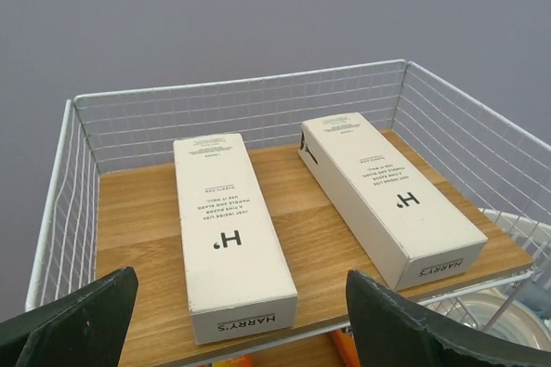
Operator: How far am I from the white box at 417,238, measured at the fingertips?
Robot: Something like 12.2 centimetres.
